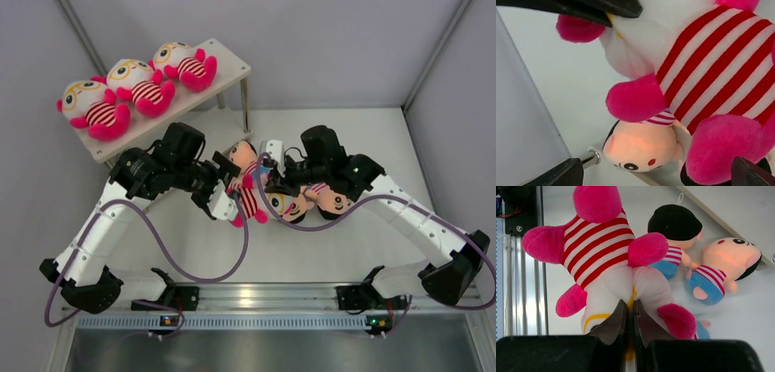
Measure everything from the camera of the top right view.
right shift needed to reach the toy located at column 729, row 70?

Yes.

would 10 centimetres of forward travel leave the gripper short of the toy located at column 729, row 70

No.

